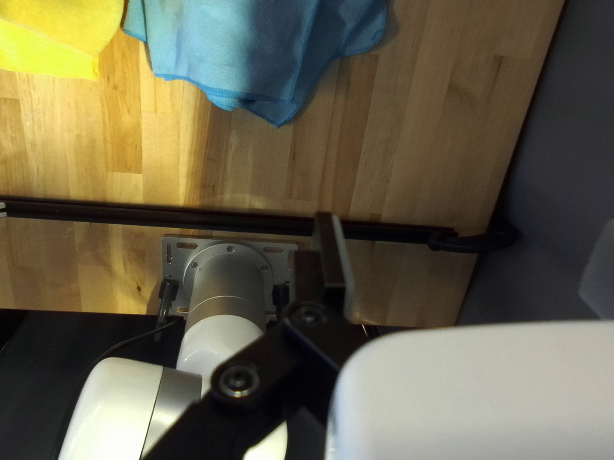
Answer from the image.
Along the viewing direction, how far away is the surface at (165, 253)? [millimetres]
599
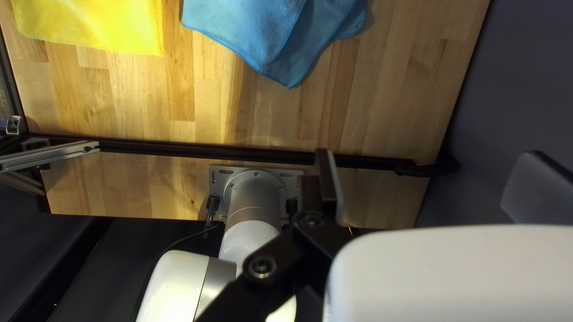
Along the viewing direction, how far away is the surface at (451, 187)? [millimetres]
585
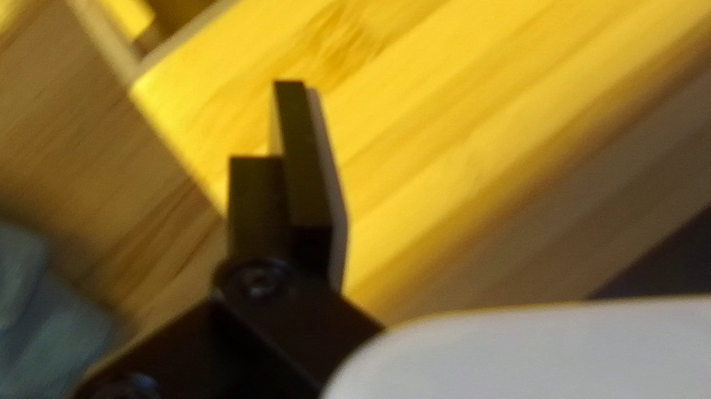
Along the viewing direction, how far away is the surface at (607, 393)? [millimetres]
76
